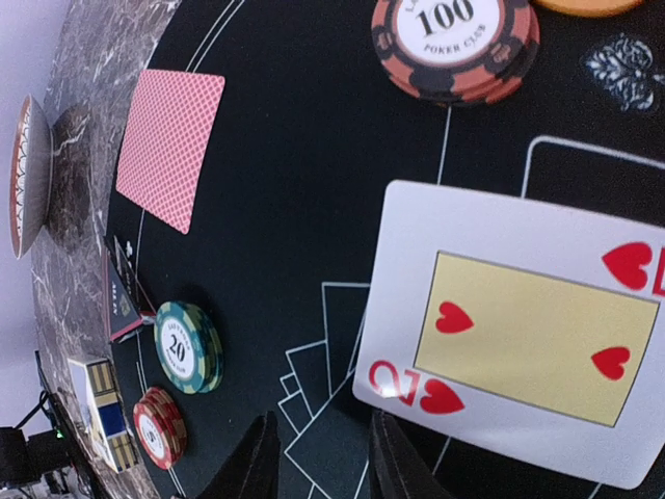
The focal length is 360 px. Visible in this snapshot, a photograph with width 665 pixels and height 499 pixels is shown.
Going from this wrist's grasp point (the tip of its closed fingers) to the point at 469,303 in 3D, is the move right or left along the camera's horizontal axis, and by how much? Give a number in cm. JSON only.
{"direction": "right", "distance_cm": 3.5}

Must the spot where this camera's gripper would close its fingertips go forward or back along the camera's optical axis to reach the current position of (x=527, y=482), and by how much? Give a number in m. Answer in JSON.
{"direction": "back", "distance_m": 0.024}

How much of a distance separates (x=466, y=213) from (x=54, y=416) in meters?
0.635

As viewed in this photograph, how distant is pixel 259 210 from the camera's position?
0.118m

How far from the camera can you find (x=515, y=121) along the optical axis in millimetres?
70

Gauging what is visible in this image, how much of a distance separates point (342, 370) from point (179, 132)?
12.2cm

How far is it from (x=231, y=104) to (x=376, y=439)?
0.122 m

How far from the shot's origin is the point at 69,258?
0.276 metres

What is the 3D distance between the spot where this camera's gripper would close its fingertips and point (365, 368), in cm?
2.2

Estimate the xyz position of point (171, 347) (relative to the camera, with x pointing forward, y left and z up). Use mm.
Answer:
(140, 65, -42)

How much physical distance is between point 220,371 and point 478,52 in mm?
137

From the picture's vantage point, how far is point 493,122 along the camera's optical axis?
7.4 centimetres

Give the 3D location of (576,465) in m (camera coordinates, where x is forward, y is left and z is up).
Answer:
(0.062, -0.064, -0.054)

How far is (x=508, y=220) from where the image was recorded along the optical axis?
0.073m

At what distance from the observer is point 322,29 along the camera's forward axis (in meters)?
0.099

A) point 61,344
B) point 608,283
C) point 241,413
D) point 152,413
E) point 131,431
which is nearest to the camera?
point 608,283

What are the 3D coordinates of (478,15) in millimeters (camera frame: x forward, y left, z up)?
(63, -35, 53)

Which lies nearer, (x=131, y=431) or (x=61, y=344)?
(x=131, y=431)

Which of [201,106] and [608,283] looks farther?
[201,106]

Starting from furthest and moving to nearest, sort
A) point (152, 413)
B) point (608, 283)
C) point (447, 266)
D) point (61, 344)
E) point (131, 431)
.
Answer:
point (61, 344), point (131, 431), point (152, 413), point (447, 266), point (608, 283)

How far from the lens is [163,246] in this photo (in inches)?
6.17

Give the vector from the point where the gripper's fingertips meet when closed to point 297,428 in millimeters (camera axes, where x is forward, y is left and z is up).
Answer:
(21, 9, -11)

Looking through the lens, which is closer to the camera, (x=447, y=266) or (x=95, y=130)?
(x=447, y=266)

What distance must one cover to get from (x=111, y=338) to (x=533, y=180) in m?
0.226

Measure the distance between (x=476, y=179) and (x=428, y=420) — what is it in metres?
0.064

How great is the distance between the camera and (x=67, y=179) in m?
0.275

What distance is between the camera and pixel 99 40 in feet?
0.768
